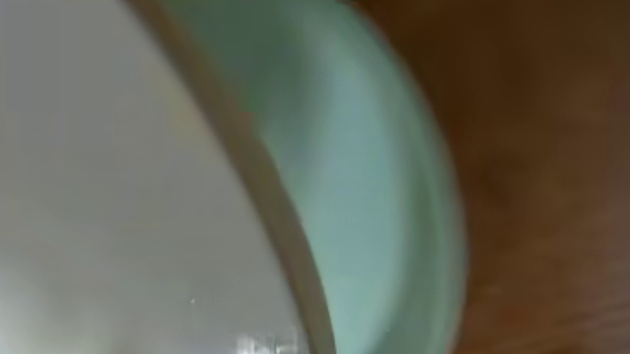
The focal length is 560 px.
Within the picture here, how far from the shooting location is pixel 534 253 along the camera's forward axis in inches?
6.32

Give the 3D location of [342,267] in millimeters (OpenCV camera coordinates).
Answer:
(8, 27, 163)

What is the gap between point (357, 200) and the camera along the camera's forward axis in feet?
0.514

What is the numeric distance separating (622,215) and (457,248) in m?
0.046

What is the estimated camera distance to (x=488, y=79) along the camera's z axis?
156 millimetres

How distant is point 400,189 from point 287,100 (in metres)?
0.041

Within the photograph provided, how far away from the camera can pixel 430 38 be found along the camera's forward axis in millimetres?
159

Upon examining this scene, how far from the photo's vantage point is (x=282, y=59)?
156 millimetres

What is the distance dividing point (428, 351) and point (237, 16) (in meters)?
0.116

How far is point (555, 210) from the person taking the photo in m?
0.157

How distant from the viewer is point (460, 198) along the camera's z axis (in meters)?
0.164

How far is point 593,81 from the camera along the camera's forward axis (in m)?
0.148

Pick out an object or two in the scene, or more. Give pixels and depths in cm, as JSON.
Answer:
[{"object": "pale green plate", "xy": [395, 236], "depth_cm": 16.1}]

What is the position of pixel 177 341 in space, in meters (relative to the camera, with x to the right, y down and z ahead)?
(-0.025, 0.031, 0.103)
